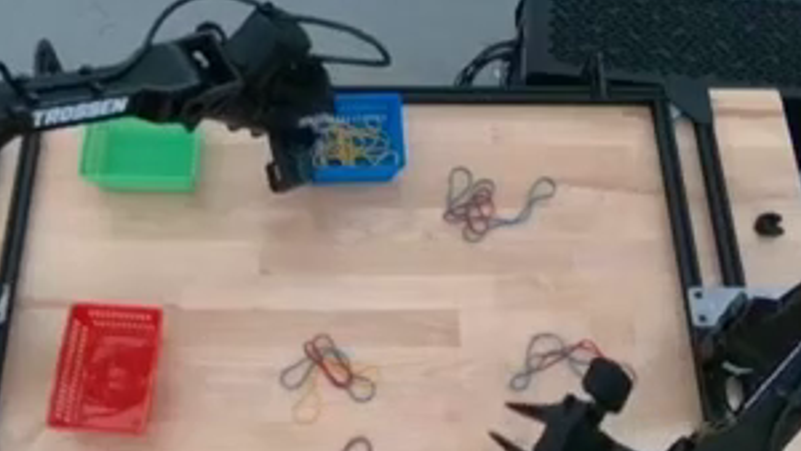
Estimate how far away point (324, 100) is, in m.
0.910
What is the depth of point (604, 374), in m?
0.791
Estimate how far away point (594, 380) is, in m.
0.793
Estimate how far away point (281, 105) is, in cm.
92.0
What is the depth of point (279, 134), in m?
0.963
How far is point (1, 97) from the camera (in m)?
0.717
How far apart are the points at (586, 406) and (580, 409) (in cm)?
0.6
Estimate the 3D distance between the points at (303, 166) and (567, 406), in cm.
37.2
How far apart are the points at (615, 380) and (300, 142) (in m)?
0.415
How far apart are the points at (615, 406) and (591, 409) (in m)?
0.023
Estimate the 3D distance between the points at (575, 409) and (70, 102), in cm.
54.0
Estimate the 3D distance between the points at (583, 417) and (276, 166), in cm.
41.7
